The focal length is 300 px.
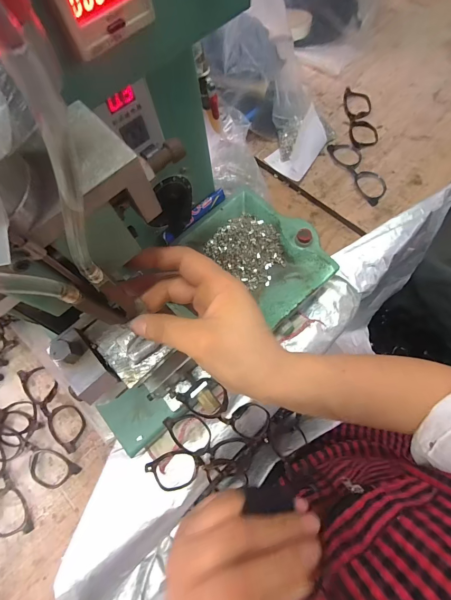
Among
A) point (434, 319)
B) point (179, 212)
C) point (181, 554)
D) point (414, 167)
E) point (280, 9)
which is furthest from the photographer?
point (434, 319)

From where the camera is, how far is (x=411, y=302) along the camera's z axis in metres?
1.67

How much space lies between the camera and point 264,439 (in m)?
0.41

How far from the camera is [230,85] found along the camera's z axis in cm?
48.9

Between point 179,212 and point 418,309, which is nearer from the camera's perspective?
point 179,212

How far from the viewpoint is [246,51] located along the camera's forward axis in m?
0.48

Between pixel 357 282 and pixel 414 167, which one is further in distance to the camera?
pixel 414 167

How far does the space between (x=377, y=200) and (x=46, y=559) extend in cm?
78.3

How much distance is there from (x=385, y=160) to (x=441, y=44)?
21.70 inches

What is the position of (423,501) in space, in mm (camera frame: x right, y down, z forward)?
(156, 159, 233)

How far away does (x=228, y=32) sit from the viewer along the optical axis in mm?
420

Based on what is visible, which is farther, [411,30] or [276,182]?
[411,30]

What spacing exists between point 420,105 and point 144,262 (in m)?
0.84

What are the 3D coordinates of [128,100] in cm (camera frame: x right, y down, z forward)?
(-8.5, -17.3, 25.7)

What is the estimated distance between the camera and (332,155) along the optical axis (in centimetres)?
60.8

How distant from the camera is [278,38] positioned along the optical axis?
572 millimetres

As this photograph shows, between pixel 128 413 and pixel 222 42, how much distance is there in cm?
53.9

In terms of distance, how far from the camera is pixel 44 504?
42.6cm

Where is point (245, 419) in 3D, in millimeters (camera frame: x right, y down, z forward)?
(29, 175, 430)

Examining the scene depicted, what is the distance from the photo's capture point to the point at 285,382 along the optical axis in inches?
8.56

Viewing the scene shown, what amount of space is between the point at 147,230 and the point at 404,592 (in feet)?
1.42

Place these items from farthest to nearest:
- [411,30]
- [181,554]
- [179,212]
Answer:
[411,30] > [179,212] > [181,554]

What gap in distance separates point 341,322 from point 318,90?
0.57m
